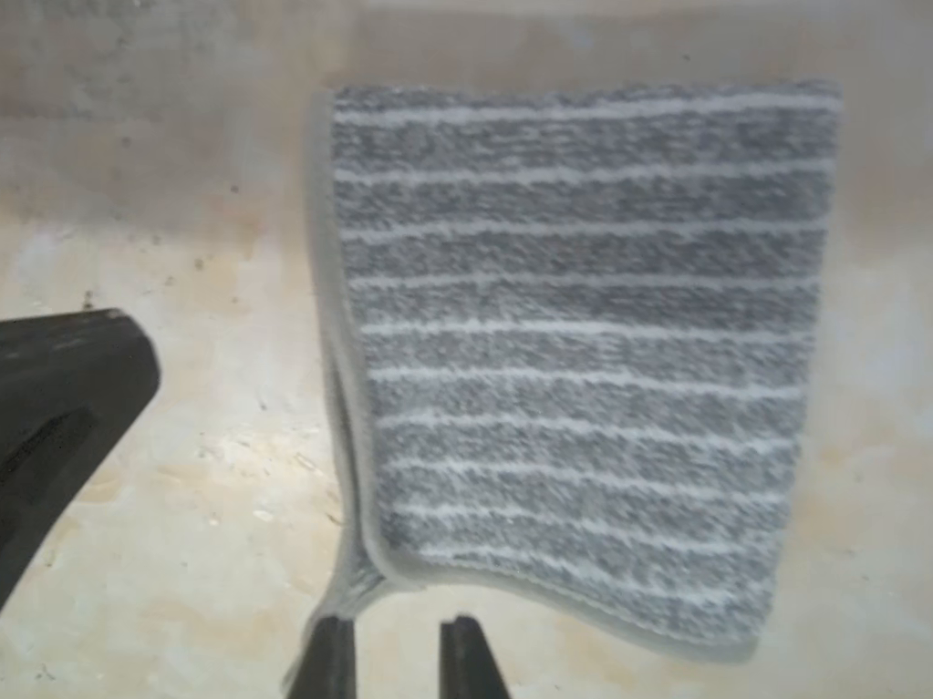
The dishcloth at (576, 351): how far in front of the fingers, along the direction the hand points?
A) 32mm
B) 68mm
B
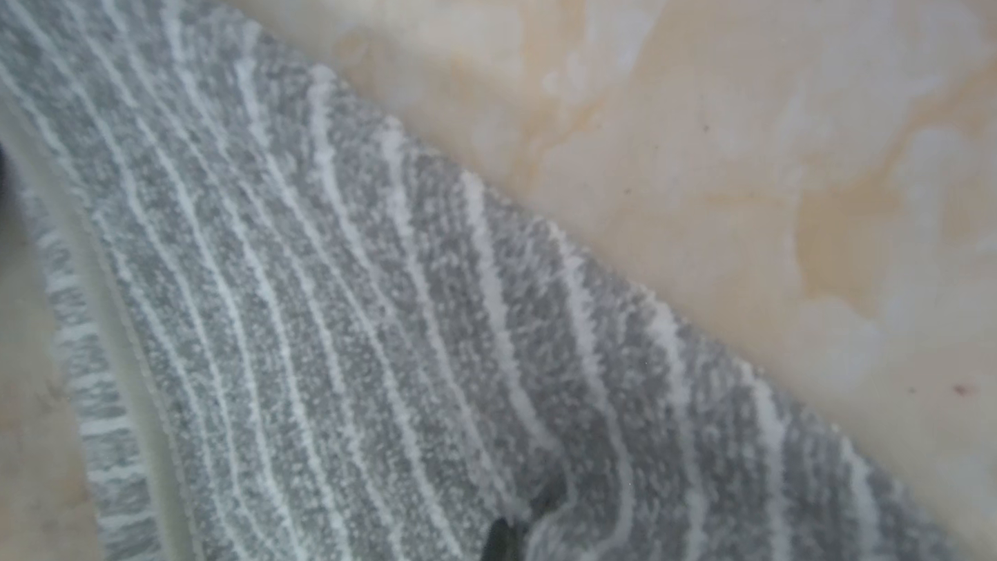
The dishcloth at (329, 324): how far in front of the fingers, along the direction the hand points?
19mm
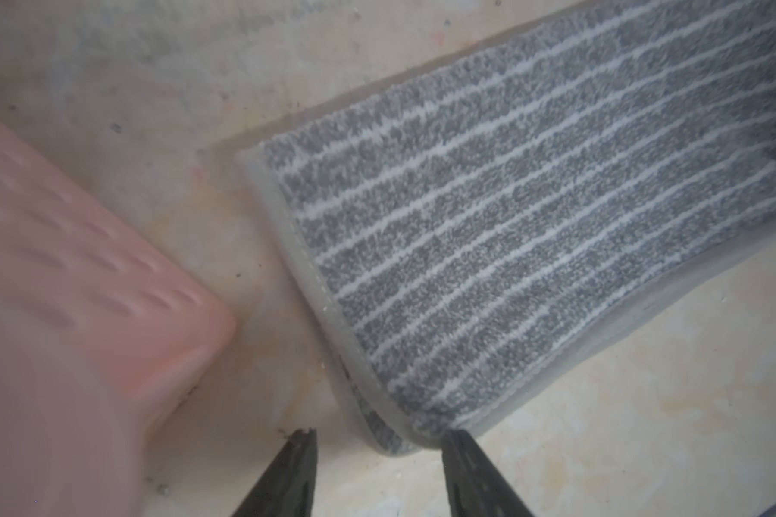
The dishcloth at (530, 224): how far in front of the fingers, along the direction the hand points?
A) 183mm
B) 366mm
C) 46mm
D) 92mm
C
